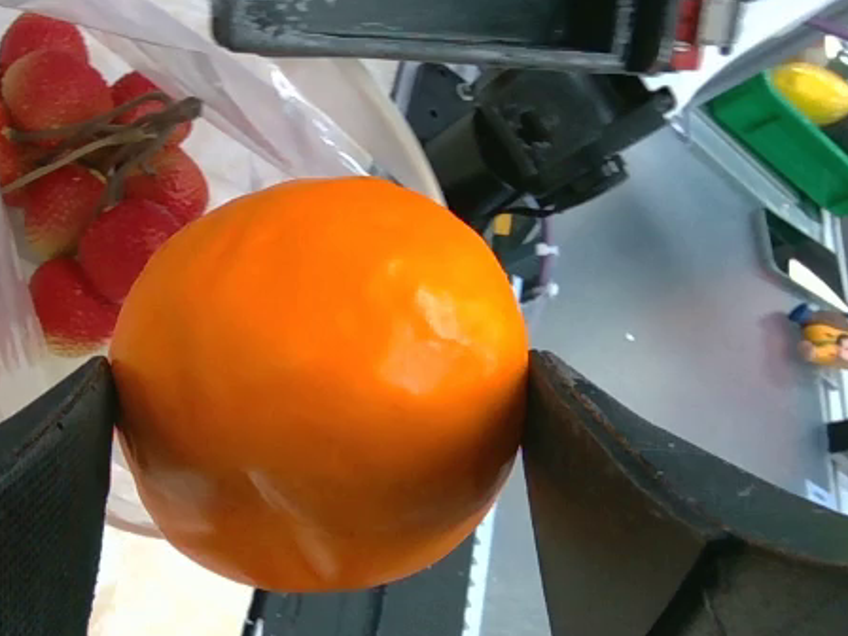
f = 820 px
How wide is the orange seen at (x=320, y=351), for grasping purposes, in cm? Round it. Leave out the unit.

7

Work out how far the orange seen at (x=320, y=351) is from the camera's viewpoint. (in cm) Round it. Leave out the unit.

12

